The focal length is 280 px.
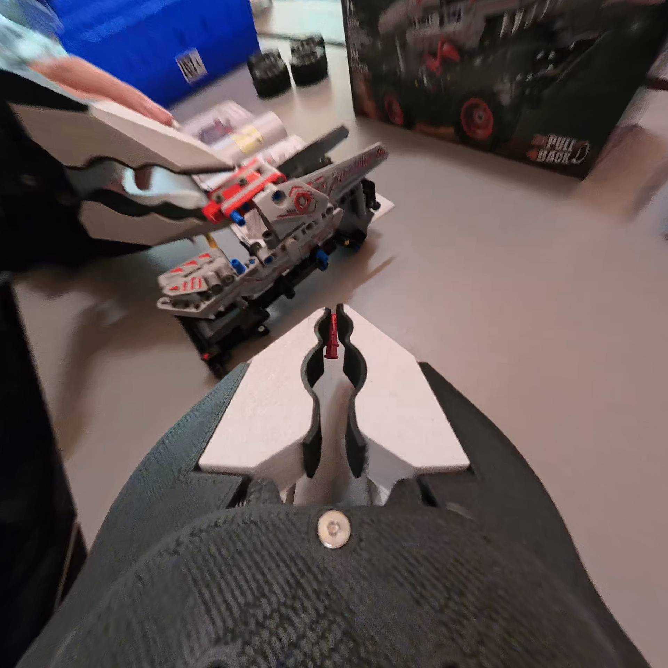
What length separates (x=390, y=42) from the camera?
261 mm

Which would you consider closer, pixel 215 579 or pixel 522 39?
pixel 215 579

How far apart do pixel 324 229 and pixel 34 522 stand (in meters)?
0.320

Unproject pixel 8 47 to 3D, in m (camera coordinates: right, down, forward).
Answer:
(-0.676, -0.594, 0.582)

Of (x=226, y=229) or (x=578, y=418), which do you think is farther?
(x=226, y=229)

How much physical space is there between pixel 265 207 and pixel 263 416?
113 mm

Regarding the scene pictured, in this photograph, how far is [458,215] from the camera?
0.238 meters

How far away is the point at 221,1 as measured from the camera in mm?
445

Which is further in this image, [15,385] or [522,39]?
[15,385]

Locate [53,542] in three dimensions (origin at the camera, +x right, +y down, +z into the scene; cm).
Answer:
(-23.2, 17.2, 23.1)

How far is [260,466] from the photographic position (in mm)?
64

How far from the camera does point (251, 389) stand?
83mm

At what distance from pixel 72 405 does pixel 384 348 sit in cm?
26.0

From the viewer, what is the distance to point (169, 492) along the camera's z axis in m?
0.059

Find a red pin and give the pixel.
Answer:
(331,336)

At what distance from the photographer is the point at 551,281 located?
0.192 metres

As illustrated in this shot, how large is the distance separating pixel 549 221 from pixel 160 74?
60.7 cm

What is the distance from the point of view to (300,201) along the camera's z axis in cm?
15.3
